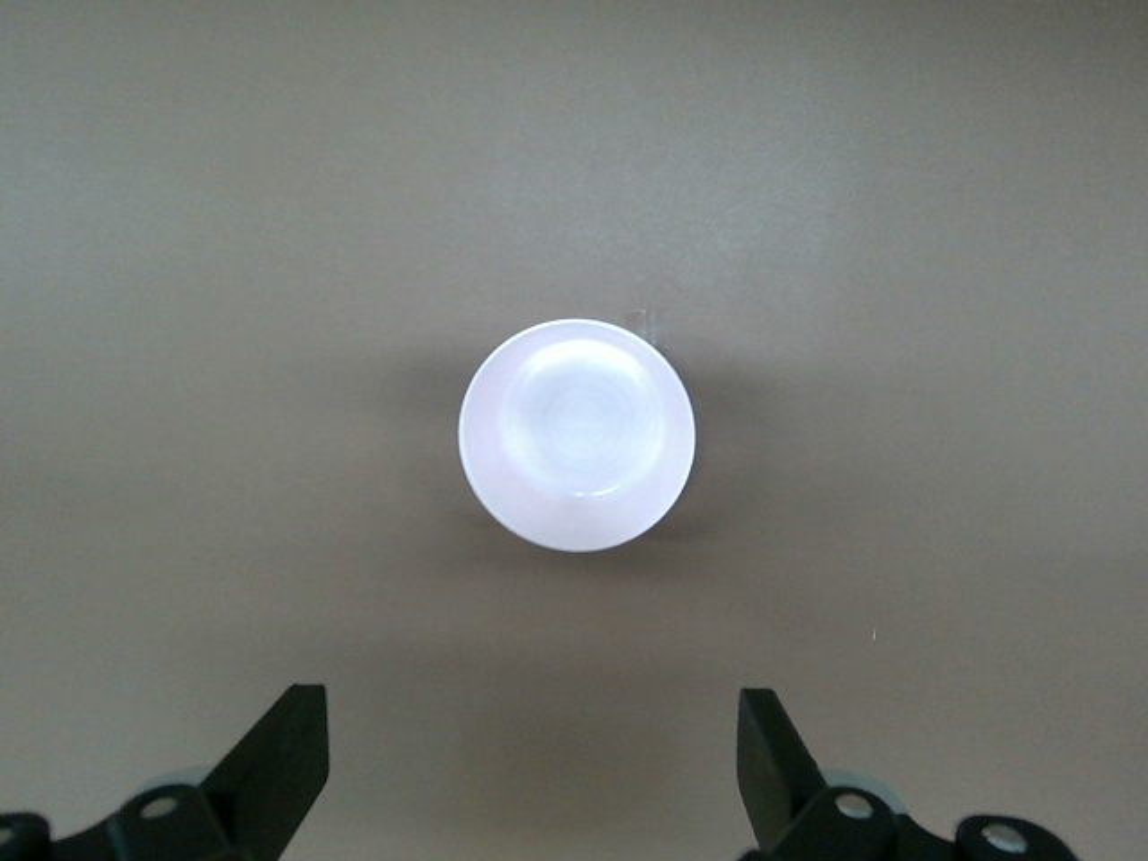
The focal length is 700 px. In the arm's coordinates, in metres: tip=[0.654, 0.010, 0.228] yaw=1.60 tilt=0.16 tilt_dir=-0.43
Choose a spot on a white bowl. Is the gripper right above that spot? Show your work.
White bowl: pixel (576, 420)
Spot straight below the gripper: (590, 453)
Gap right in the image ~ -0.007 m
Gap up in the image ~ 0.018 m
Image right, in the arm's axes = (cos(yaw), sin(yaw)) = (cos(1.60), sin(1.60)) = (-0.029, 1.000)
Image up, in the arm's axes = (-sin(yaw), cos(yaw)) = (-1.000, -0.029)
Move = gap right * image right + gap up * image up = -0.007 * (-0.029, 1.000) + 0.018 * (-1.000, -0.029) = (-0.018, -0.008) m
Target = tip + move = (0.654, 0.010) + (-0.018, -0.008) = (0.636, 0.002) m
Length of the move = sqrt((-0.018)**2 + (-0.008)**2) = 0.01970 m
Lined up (within 0.02 m)? 0.01970 < 0.02, so yes
